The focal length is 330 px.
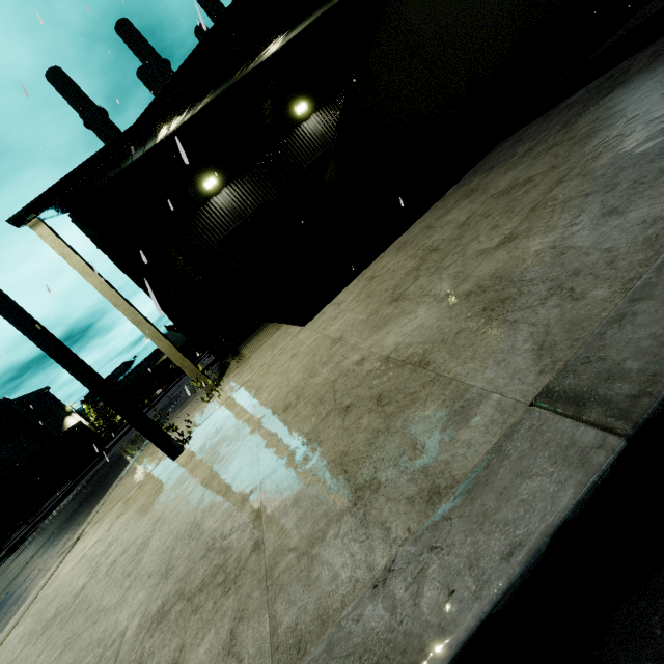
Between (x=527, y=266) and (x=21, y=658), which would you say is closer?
(x=527, y=266)

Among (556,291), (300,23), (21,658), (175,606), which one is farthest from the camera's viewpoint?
(300,23)

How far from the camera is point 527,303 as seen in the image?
1699 mm

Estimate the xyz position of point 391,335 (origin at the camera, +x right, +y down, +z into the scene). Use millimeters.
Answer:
(482, 29, 2680)

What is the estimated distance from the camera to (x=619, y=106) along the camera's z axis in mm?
3137

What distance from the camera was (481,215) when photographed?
11.7 ft

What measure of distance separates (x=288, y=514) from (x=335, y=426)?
0.58m

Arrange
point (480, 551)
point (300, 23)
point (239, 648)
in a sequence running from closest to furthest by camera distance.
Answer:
point (480, 551) → point (239, 648) → point (300, 23)

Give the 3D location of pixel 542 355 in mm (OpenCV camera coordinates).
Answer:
(852, 95, 1346)

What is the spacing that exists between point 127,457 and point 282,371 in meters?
13.0

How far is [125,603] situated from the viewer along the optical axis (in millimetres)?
2291

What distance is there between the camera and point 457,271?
277cm

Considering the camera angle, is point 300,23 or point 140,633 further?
point 300,23

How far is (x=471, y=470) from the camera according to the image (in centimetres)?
112

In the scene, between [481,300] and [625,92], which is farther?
[625,92]

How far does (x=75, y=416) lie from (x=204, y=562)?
82.6 m

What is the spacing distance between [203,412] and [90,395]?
83.4 metres

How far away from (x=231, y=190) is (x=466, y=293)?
1347 centimetres

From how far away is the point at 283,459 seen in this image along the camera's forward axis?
2.30 meters

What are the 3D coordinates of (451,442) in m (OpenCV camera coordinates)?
(0.48, 0.44, 1.32)

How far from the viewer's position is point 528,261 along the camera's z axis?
80.0 inches

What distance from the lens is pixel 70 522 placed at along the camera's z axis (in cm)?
1014

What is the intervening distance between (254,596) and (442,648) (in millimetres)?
955
